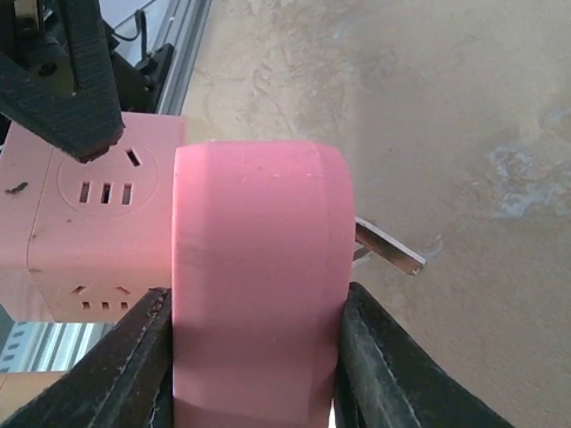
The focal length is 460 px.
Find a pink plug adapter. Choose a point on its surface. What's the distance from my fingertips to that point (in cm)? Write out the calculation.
Where the fingertips would meet: pixel (256, 315), depth ≈ 9.6 cm
Pink plug adapter: pixel (264, 213), depth ≈ 7.6 cm
Ahead = object depth - fingertip depth = 7.6 - 9.6 = -2.0 cm
Right of the fingertips ≈ 0.1 cm
Down from the fingertips ≈ -2.4 cm
Straight-line distance = sqrt(ahead^2 + right^2 + down^2) = sqrt((-2.0)^2 + 0.1^2 + (-2.4)^2) = 3.1 cm
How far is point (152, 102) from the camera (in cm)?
53.3
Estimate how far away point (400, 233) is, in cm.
24.1
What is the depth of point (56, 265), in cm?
13.1
